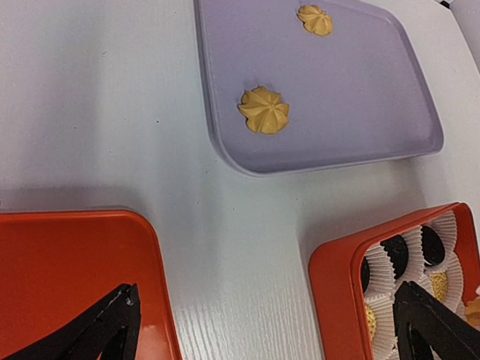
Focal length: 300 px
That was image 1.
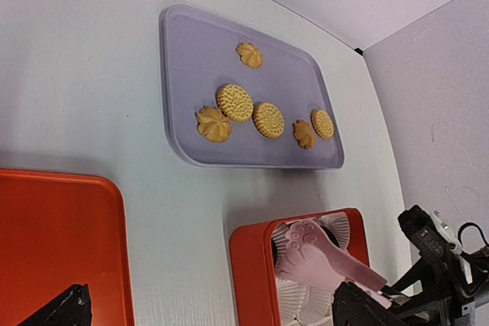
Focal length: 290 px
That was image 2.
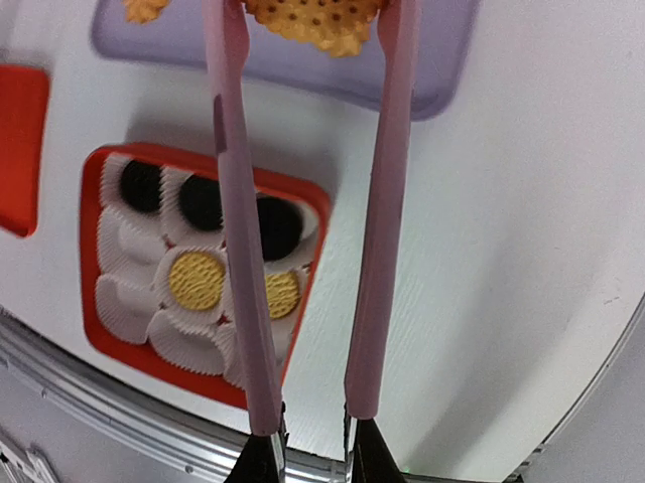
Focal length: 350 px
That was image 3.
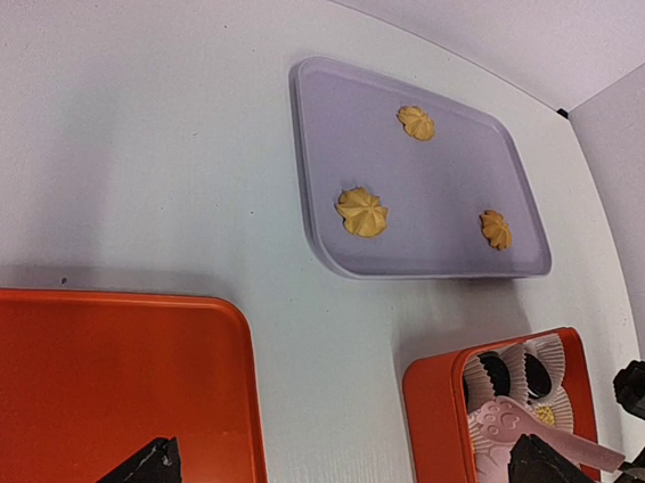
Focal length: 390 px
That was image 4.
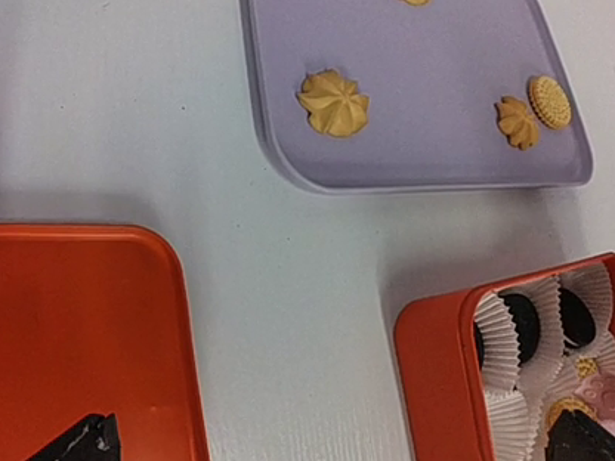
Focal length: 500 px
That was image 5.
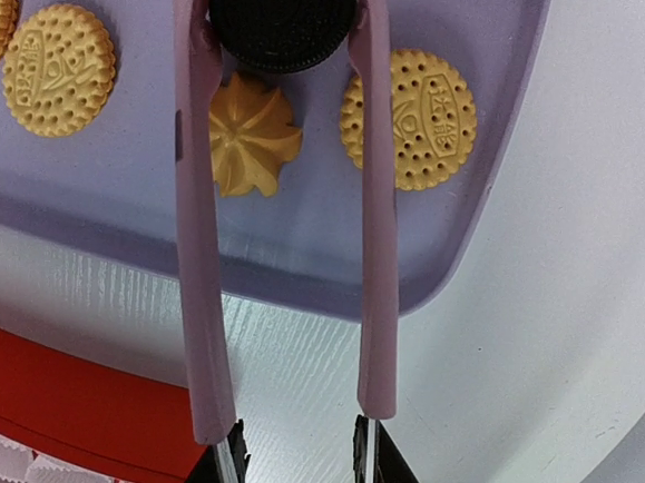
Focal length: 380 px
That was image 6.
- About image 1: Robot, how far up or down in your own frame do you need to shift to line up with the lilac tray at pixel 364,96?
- up: 8 mm
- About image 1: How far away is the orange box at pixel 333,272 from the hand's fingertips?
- approx. 125 mm
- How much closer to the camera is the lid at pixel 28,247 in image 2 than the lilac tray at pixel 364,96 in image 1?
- 134 mm
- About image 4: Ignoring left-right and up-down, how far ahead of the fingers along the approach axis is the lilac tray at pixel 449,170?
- approx. 331 mm
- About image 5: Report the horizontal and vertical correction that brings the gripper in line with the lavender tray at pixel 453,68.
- right: 87 mm / up: 16 mm
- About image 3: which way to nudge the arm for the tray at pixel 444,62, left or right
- right
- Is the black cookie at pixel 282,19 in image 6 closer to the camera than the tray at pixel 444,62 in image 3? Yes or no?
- yes
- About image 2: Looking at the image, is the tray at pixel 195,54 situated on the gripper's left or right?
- left
